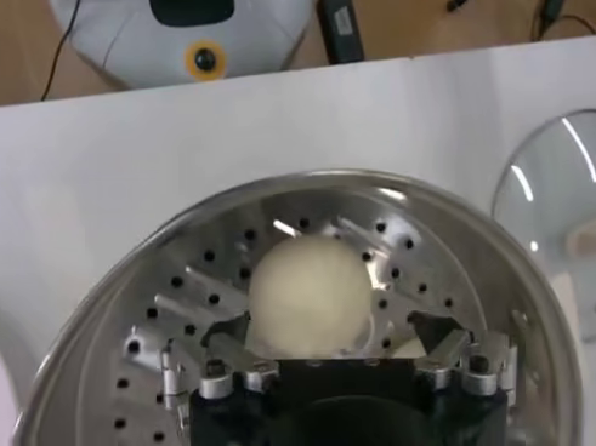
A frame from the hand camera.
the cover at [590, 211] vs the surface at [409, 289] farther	cover at [590, 211]
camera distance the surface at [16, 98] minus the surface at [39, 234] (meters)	0.66
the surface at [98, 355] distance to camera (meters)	0.23
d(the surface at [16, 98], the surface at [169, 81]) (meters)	0.45
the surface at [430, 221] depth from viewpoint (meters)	0.27
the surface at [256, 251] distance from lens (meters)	0.26
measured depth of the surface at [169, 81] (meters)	0.87
